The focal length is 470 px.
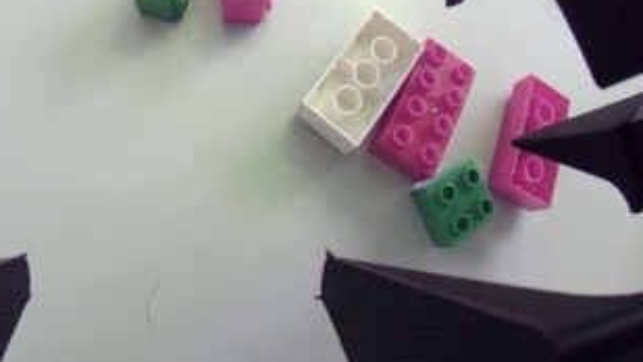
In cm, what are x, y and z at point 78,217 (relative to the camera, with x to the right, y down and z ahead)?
(-11.0, 1.8, 19.5)

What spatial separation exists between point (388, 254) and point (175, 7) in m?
0.156

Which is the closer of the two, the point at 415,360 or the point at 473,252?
the point at 415,360

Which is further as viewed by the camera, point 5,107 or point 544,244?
point 544,244

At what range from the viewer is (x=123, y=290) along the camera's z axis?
19.7 centimetres

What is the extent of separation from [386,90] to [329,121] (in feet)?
0.112

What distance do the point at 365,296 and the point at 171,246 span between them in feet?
0.431

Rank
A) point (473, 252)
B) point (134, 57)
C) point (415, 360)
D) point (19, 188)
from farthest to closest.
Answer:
point (473, 252), point (134, 57), point (19, 188), point (415, 360)

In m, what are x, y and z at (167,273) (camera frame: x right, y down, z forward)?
(-0.068, 0.042, 0.202)

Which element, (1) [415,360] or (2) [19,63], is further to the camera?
(2) [19,63]

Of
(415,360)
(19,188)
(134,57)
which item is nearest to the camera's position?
(415,360)

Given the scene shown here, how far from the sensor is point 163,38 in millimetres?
215

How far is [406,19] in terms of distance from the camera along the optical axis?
0.247 meters

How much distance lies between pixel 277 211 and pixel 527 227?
14.2cm

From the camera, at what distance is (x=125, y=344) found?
7.63 inches

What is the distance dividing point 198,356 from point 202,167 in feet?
0.288

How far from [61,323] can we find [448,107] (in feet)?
0.684

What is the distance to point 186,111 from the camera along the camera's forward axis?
0.699 feet

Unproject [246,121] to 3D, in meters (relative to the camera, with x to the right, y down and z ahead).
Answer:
(-0.035, -0.028, 0.219)

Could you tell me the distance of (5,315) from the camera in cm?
8.2

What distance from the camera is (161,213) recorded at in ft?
0.672

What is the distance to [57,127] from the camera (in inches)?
7.77

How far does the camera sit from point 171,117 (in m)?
0.211
